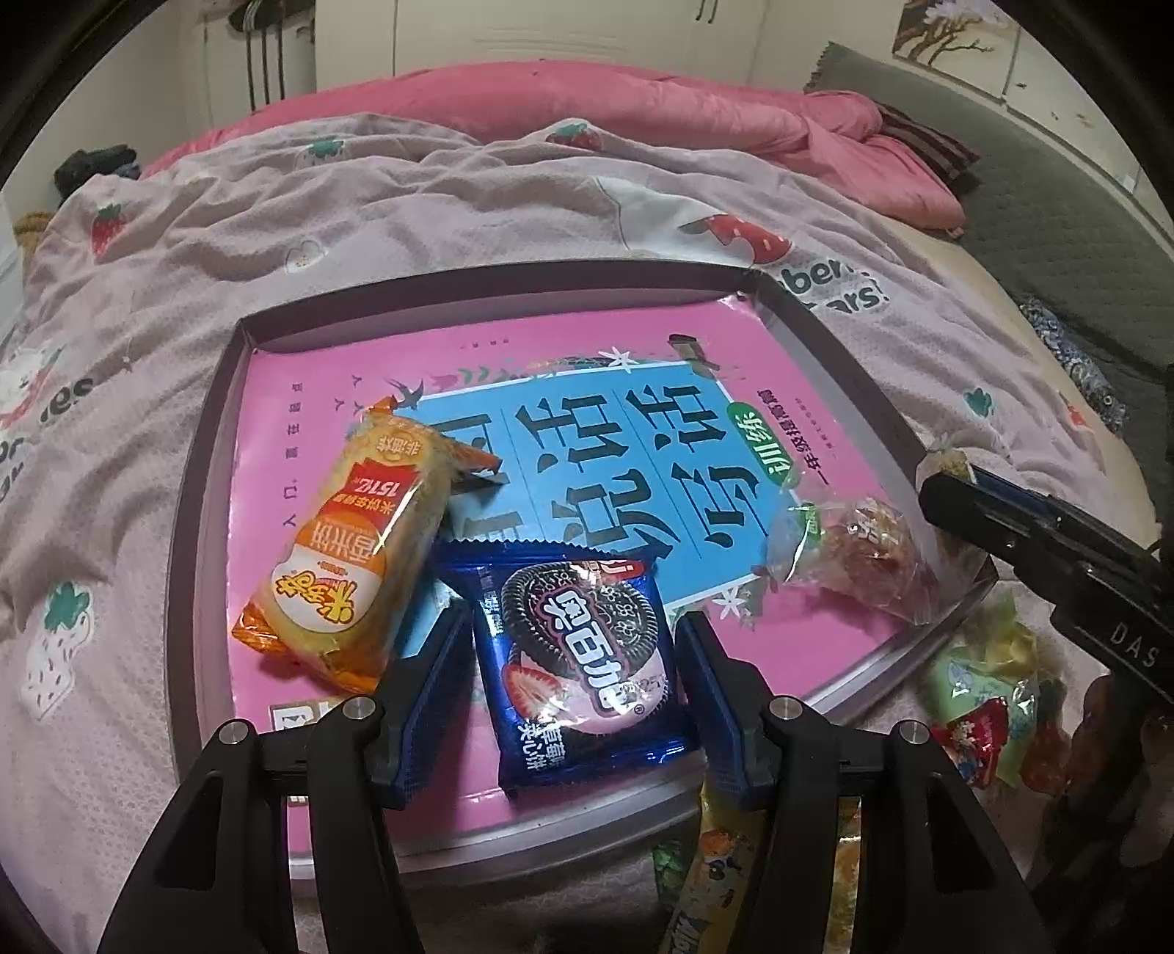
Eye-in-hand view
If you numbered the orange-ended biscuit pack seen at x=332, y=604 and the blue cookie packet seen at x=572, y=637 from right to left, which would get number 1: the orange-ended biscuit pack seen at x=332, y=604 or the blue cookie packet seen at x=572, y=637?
the blue cookie packet
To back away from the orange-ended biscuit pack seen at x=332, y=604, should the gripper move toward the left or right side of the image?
right
